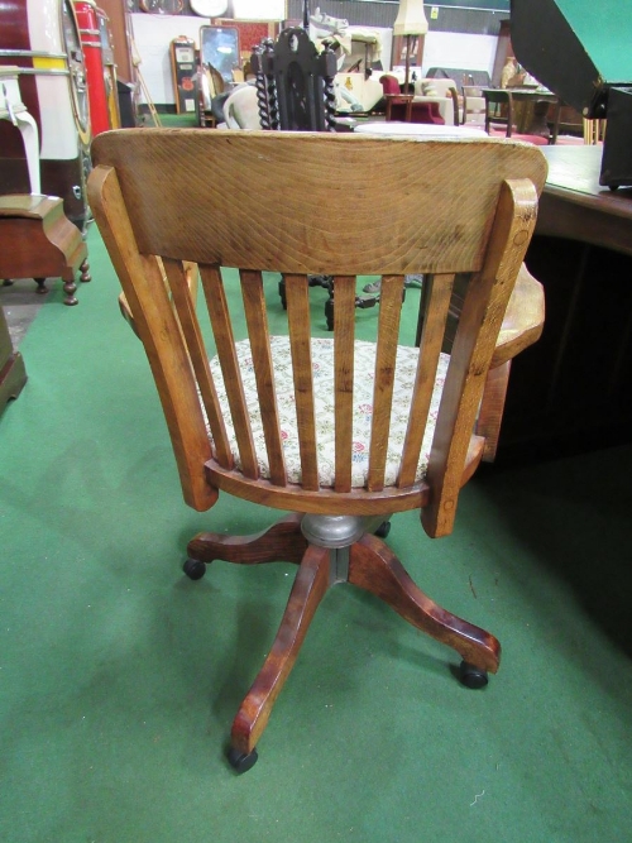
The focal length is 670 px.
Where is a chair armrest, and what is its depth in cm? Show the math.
Pixel: (521, 319)
Edge pixels: (494, 368), (535, 278)
Size in the image = √((535 - 494)² + (368 - 278)²) = 99 px
Real size ≈ 13.9 cm
Depth = focal length · real size / size in the image = 670 · 13.9 / 99 = 94.1 cm
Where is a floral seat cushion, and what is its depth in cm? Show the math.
Pixel: (326, 407)
Edge pixels: (218, 394), (435, 417)
Size in the image = √((435 - 218)² + (417 - 394)²) = 218 px
Real size ≈ 37.1 cm
Depth = focal length · real size / size in the image = 670 · 37.1 / 218 = 114.0 cm
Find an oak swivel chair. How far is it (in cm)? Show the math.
Pixel: (302, 382)
Edge pixels: (252, 761), (292, 134)
Size in the image = √((292 - 252)² + (761 - 134)²) = 628 px
Real size ≈ 78.7 cm
Depth = focal length · real size / size in the image = 670 · 78.7 / 628 = 84.0 cm
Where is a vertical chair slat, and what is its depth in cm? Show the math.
Pixel: (475, 348)
Edge pixels: (427, 532), (523, 178)
Size in the image = √((523 - 427)² + (532 - 178)²) = 367 px
Real size ≈ 44.2 cm
Depth = focal length · real size / size in the image = 670 · 44.2 / 367 = 80.7 cm
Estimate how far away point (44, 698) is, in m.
1.272
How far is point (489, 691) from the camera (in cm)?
129.2
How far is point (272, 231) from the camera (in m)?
0.729
